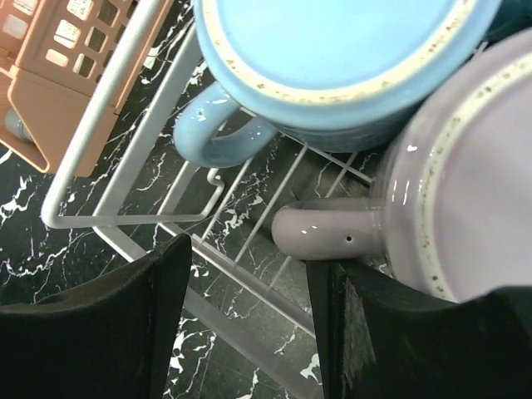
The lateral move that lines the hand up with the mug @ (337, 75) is 3 centimetres right.
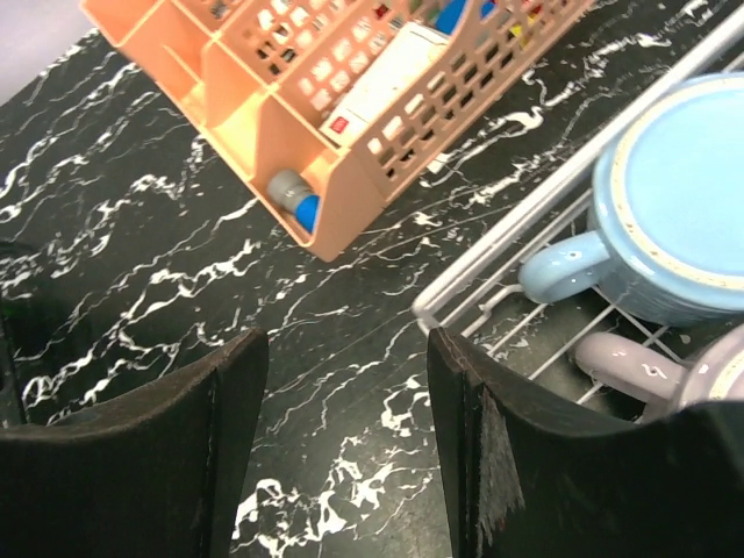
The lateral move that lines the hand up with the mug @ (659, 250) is 12 centimetres right.
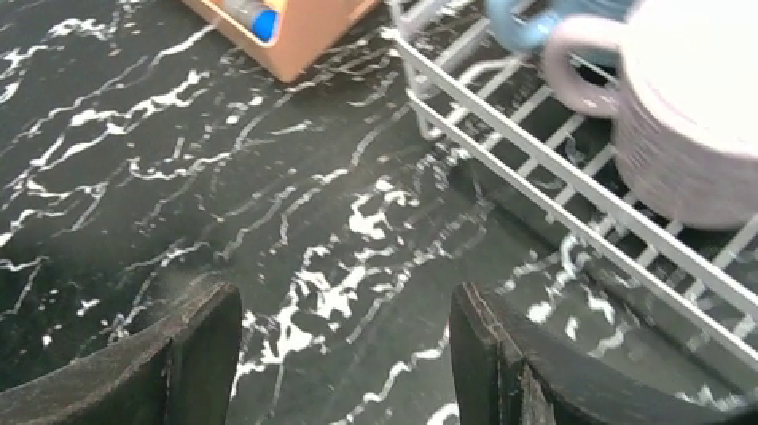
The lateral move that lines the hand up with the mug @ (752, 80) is 16 centimetres right.
